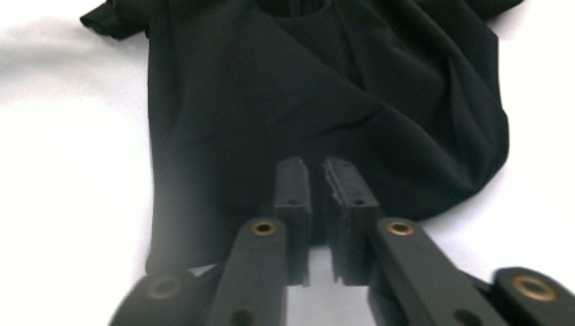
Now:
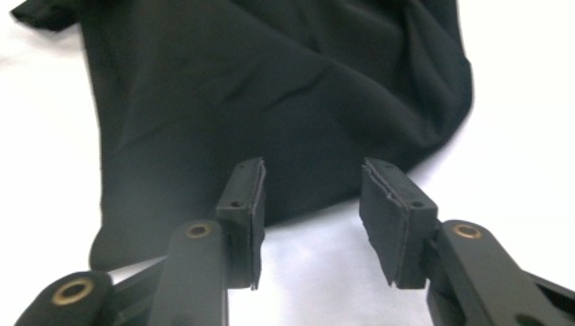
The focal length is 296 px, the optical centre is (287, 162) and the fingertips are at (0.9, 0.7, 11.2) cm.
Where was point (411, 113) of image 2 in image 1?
[449, 157]
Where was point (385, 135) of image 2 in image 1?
[424, 175]
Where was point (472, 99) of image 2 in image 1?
[508, 152]
